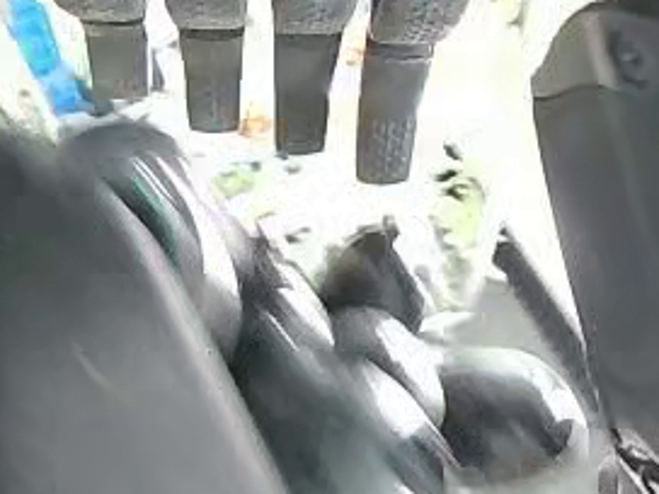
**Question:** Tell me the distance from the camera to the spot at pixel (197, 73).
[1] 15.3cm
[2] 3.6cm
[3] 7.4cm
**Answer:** 1

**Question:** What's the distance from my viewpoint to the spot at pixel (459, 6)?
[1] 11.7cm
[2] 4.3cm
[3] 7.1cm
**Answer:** 1

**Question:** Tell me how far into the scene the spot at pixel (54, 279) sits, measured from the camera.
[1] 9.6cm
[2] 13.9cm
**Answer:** 1

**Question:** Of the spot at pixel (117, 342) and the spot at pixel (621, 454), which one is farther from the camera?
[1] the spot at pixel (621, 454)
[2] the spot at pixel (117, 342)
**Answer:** 1

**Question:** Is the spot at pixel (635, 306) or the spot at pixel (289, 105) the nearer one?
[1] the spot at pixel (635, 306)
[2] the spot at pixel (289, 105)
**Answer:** 1

